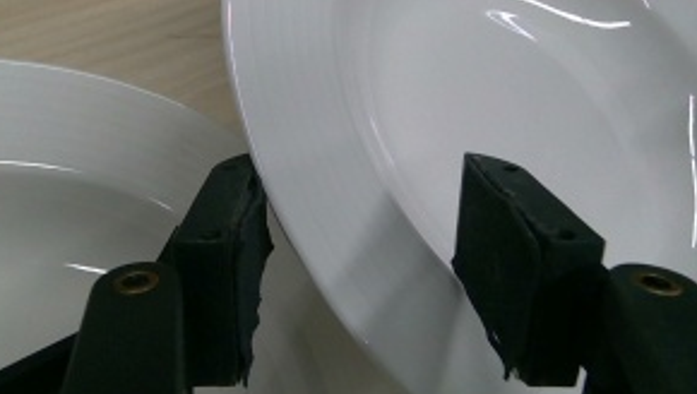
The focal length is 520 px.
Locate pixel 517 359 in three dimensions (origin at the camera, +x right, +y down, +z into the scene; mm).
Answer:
(25, 24, 80)

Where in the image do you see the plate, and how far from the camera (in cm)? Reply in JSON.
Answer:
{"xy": [534, 63], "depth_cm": 18.3}

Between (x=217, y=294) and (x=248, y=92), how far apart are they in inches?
1.46

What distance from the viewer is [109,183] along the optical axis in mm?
141

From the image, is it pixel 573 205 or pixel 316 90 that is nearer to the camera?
pixel 316 90

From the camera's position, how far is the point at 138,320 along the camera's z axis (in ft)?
0.20

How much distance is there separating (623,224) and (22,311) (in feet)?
0.60

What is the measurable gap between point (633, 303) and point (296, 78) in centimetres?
6.6

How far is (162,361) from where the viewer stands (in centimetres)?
5.7

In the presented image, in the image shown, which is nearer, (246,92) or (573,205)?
(246,92)

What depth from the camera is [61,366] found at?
0.216 ft

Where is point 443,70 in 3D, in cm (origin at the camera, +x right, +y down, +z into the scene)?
(3.0, -4.0, 16.5)

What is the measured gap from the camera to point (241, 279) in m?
0.08

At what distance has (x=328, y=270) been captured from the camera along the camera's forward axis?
0.09 meters

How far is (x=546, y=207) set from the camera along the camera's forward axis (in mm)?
80

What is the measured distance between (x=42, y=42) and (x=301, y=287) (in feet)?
0.45

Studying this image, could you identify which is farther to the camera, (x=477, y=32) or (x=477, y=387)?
(x=477, y=32)

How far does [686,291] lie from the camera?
0.07 metres
